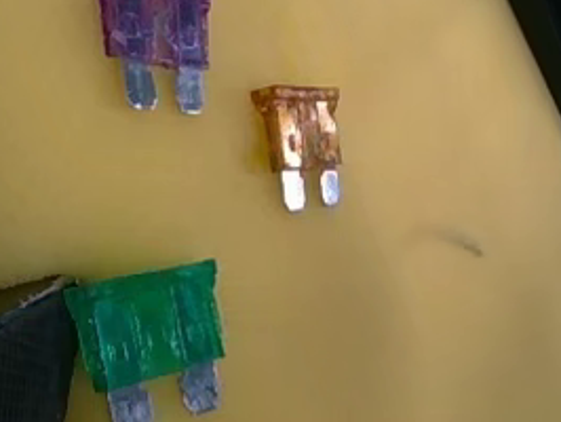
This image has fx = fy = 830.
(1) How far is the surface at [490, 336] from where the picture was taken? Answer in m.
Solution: Somewhere near 0.177 m.
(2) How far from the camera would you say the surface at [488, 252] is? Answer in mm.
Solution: 185 mm from the camera.
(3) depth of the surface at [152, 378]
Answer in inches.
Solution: About 4.0 in.
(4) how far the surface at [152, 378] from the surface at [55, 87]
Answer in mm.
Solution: Just about 37 mm.
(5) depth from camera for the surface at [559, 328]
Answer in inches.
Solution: 8.4 in or so.
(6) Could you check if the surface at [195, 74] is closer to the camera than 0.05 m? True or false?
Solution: false
